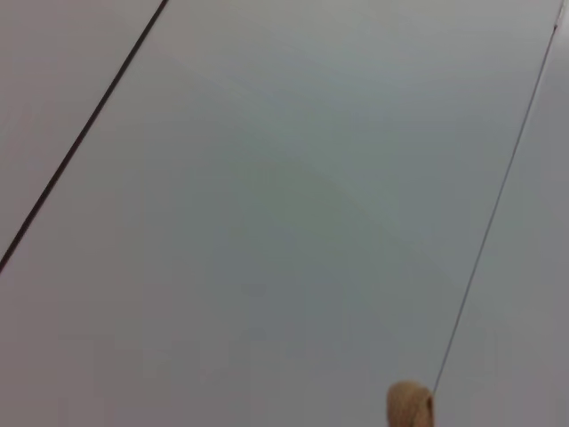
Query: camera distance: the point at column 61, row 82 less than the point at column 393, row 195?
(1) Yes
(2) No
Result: 1
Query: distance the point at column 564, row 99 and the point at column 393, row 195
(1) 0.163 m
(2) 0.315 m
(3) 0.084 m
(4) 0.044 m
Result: 2
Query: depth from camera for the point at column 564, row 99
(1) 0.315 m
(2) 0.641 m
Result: 2
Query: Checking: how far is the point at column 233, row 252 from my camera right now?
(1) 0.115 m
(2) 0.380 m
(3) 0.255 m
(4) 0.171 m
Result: 2
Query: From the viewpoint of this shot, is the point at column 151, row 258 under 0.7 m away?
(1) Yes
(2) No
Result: 1
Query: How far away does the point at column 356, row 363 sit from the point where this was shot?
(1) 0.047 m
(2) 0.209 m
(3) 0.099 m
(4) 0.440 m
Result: 4
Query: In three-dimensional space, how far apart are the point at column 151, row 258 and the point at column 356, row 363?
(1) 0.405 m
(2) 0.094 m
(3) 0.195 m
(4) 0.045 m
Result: 3
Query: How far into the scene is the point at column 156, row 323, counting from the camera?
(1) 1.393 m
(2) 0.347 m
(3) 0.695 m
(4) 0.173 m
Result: 2
